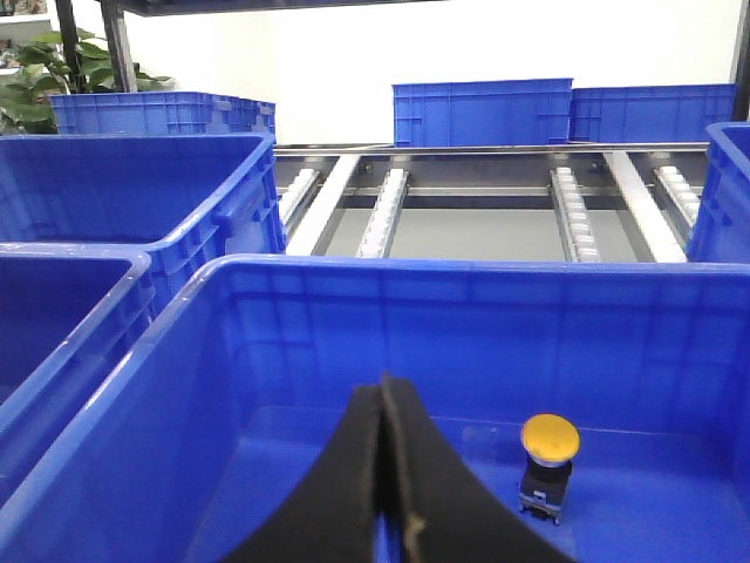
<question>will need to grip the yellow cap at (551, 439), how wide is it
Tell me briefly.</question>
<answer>3.8 cm wide.</answer>
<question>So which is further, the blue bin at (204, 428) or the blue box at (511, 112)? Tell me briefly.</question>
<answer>The blue box, it's more distant.</answer>
